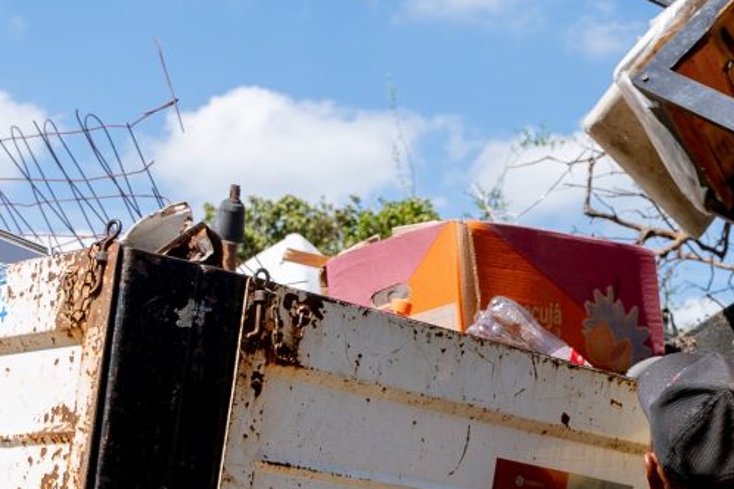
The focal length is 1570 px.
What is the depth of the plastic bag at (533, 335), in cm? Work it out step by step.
Edge pixels: (468, 328), (589, 362)
True size ~ 26.5 cm
Size in pixels = sqrt((589 - 468)**2 + (362 - 328)**2) = 126 px
Distance = focal length * true size / size in pixels = 1570 * 26.5 / 126 = 330.2 cm
